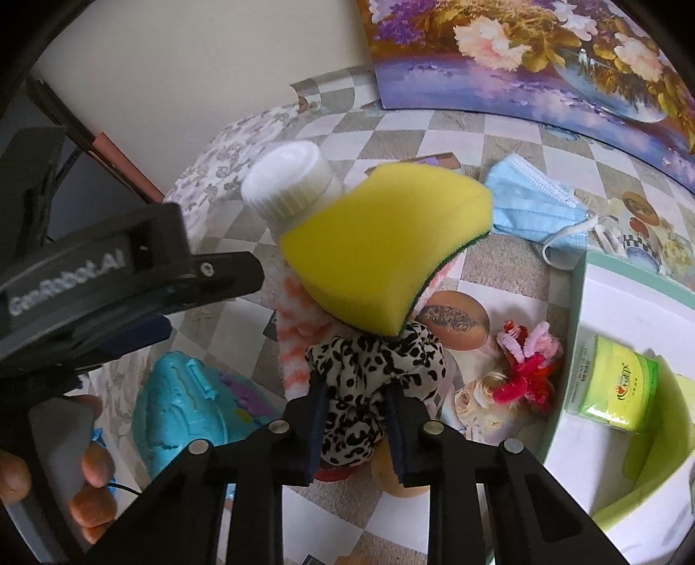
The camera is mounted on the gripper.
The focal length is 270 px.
the point at [194, 383] z distance from camera (mm) ... 116
the point at [504, 390] or the point at [541, 294] farther away ... point at [541, 294]
the point at [299, 446] camera range (mm) ... 72
the point at [392, 527] range from camera (mm) ... 125
which farther the point at [538, 316] vs the point at [233, 309] ... point at [233, 309]
